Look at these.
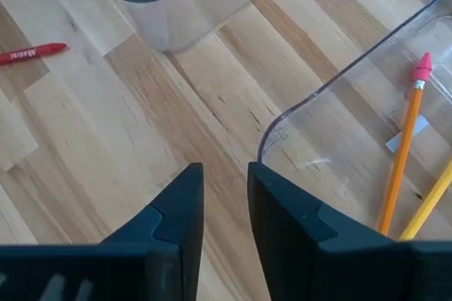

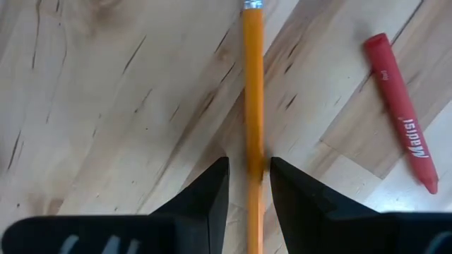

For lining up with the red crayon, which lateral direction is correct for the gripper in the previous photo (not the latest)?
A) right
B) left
B
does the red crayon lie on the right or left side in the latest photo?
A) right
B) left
A
